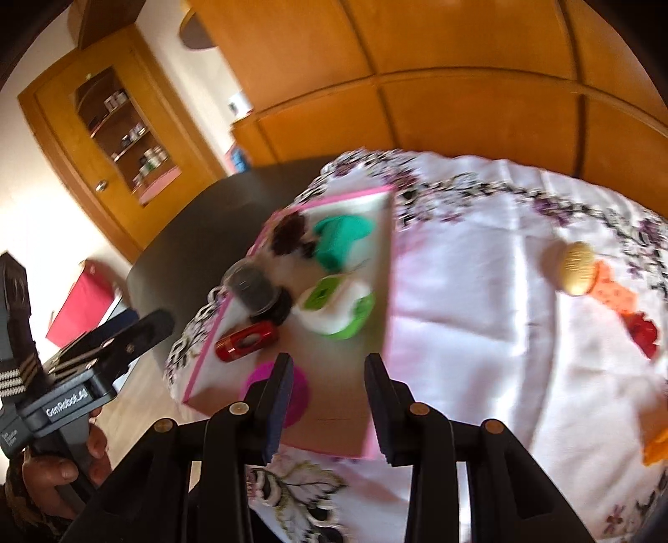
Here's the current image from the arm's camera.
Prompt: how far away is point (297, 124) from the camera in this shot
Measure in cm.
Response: 55.0 cm

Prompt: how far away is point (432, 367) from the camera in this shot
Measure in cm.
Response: 18.4 cm

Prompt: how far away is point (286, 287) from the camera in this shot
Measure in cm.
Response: 29.9 cm

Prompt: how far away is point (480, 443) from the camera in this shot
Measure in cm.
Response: 6.2 cm

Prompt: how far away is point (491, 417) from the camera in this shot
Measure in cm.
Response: 14.2 cm

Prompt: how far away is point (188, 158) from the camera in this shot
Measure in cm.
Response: 154.3 cm

